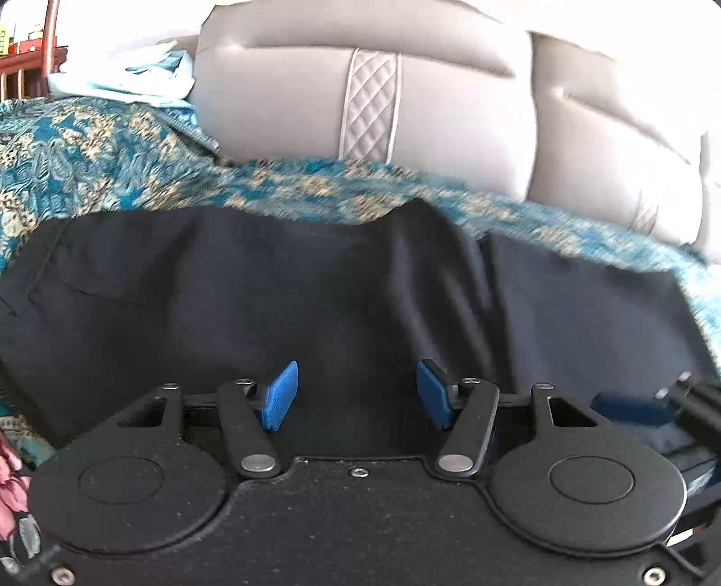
Please report the distance between the lens and point <128, 315>. [mm]
=> 176
Give me the range from the camera to point <287, 326>. [mm]
=> 195
From this vantage point, how far off is point <339, 98> (mm)?
=> 502
Give me the depth of point <297, 107>. [mm]
=> 508
Distance of point <262, 68> from the lens (mm)?
=> 494
From this vantage point, how far off is point <461, 156> (mm)?
=> 544
